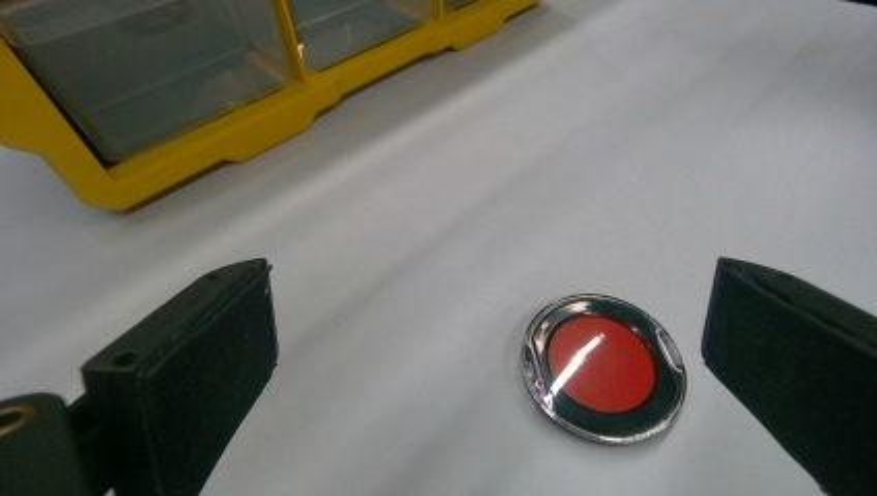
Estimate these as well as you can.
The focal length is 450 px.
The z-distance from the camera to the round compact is 17.3 centimeters.
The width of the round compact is 6.2 centimeters.
